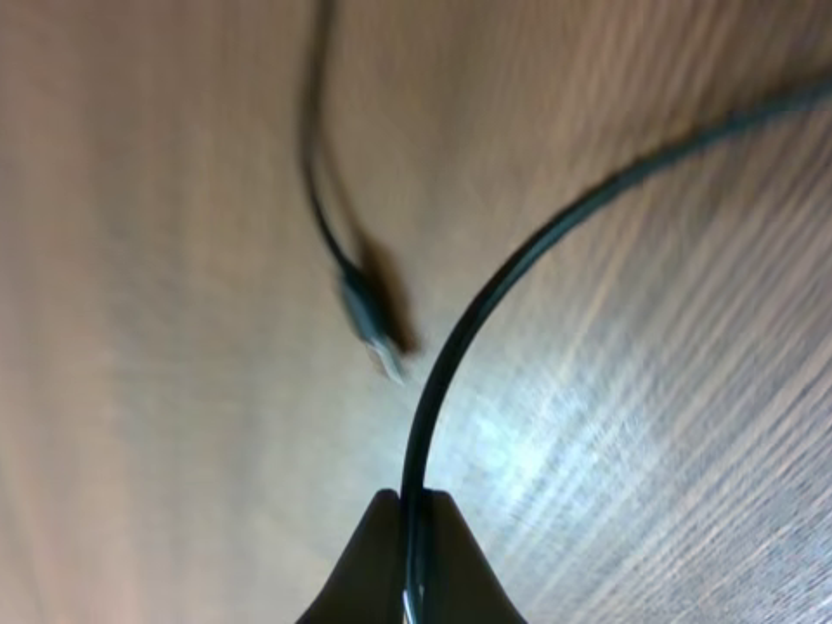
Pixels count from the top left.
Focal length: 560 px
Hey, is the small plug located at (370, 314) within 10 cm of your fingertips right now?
Yes.

